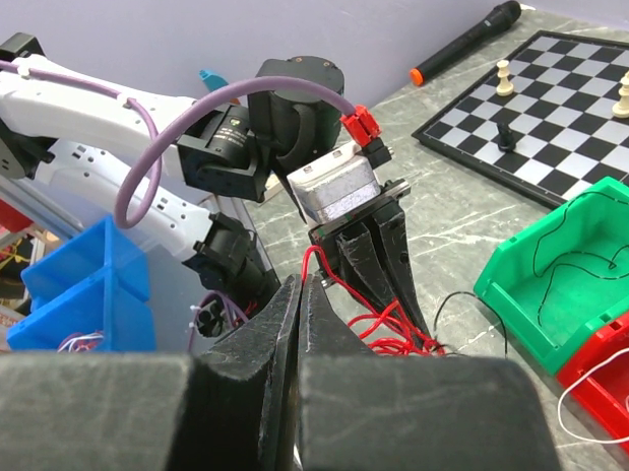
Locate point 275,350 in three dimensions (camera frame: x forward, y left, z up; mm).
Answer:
(80, 8, -23)

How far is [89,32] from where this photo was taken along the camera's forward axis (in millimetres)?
589

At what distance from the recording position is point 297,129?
293 millimetres

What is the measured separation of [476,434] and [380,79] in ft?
2.86

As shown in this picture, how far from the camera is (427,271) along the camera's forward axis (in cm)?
53.0

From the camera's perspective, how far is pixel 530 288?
1.498 ft

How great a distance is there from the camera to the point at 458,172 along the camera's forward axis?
61.3 cm

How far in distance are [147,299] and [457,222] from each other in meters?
0.53

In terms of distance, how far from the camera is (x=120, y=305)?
605 millimetres

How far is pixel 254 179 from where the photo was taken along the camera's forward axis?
0.34m

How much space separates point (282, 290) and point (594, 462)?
38.4 cm

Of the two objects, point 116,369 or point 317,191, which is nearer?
point 116,369

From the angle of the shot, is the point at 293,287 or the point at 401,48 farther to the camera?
the point at 401,48

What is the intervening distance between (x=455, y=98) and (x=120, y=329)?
25.64 inches

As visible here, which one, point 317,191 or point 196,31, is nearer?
point 317,191

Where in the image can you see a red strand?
(306, 262)

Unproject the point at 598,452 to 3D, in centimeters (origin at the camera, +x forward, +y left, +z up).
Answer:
(34.9, -25.2, -19.3)

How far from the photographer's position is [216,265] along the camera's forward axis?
0.52 metres
